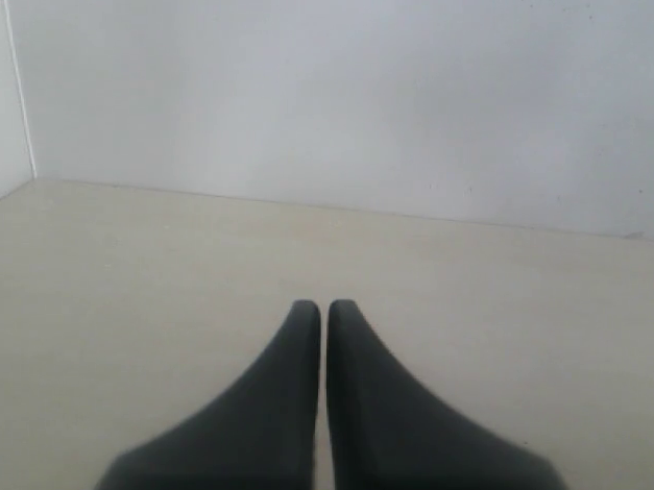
Question: If you stretched a string from the spot at x=428, y=17 straight to the desk located at x=122, y=268, how long would it be? (in centimetres) Use a full sentence.
Answer: The Euclidean distance from the spot at x=428, y=17 to the desk located at x=122, y=268 measures 43.0 cm.

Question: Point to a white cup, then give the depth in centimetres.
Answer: This photo doesn't show any white cup.

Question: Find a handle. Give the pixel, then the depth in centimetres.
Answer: This image doesn't seem to have a handle in it.

Question: The spot at x=360, y=104 — depth? (in centimetres) Use a full sentence.
Answer: The image puts the spot at x=360, y=104 at a depth of 63.7 cm.

